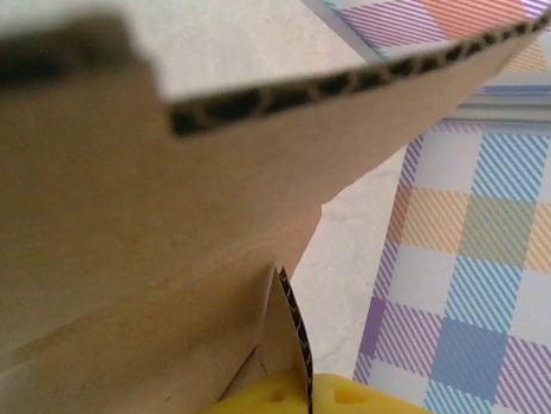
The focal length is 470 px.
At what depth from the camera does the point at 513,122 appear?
0.609 m

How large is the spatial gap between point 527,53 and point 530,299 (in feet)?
0.974

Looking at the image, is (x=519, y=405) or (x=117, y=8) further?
(x=519, y=405)

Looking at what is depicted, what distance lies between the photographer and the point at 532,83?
54.8 cm

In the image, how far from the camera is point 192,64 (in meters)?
0.355

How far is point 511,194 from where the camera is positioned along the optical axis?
60.1cm

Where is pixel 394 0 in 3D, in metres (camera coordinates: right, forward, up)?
(0.116, 0.451, 0.202)

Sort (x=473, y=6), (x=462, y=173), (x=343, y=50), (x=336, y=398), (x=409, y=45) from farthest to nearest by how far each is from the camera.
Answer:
(x=462, y=173)
(x=409, y=45)
(x=343, y=50)
(x=473, y=6)
(x=336, y=398)

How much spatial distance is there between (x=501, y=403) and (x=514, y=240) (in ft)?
0.684

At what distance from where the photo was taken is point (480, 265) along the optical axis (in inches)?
23.93

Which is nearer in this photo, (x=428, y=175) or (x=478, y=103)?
(x=478, y=103)

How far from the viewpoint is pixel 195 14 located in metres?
0.351

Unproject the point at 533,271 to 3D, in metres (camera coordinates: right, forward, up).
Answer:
(0.329, 0.565, -0.082)

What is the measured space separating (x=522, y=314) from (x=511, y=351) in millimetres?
50

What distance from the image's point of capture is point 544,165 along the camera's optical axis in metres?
0.582

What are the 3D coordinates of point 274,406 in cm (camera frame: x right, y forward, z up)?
(0.0, 7.4, -3.2)

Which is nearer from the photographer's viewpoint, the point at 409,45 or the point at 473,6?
the point at 473,6

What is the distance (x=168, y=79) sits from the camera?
0.342 meters

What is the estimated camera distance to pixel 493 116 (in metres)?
0.613

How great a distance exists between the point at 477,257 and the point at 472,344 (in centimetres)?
11.7

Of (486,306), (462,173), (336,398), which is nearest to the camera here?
(336,398)

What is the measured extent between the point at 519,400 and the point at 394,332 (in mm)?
184

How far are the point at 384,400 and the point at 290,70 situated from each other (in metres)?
0.394
